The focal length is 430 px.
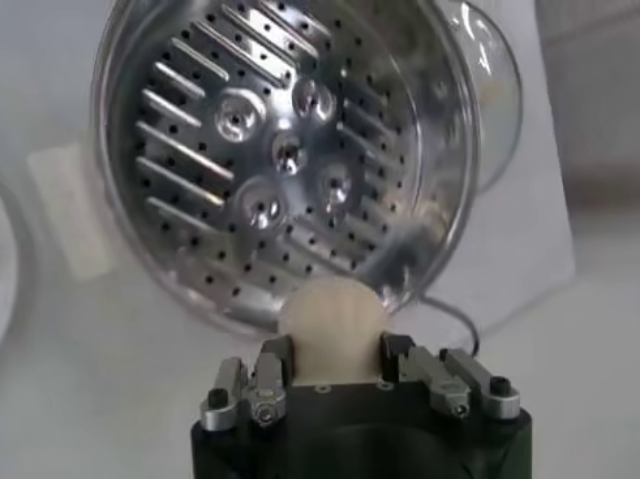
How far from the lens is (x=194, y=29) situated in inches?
12.90

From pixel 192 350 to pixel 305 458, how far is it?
1.338ft

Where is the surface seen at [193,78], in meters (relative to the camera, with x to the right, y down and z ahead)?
(-0.098, -0.124, 0.332)

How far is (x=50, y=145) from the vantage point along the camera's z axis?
418 mm

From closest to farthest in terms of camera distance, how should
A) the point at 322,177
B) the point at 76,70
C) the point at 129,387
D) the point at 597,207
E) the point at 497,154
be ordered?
the point at 322,177 → the point at 76,70 → the point at 129,387 → the point at 497,154 → the point at 597,207

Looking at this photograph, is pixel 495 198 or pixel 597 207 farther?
pixel 597 207

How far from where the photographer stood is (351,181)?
1.303 feet

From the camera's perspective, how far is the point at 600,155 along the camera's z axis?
0.933m

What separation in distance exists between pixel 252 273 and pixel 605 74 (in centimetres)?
92.4

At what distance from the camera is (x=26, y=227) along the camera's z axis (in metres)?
0.414

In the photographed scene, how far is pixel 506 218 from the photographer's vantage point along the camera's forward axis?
26.63 inches

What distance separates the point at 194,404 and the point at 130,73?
0.373 metres

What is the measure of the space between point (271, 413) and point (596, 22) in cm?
108.9

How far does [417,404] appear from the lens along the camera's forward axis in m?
0.151

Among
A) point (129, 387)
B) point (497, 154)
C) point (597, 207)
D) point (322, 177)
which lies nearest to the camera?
point (322, 177)

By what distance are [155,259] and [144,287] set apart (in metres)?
0.223

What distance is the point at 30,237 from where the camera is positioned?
0.416m

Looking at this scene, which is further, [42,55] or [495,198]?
[495,198]

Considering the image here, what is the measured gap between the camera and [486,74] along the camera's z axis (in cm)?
64.1

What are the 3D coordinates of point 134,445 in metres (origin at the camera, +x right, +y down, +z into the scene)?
(-0.210, 0.234, 0.477)

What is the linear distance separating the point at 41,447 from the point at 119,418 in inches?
3.00

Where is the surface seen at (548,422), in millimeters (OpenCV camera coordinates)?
(248, 199, 461)
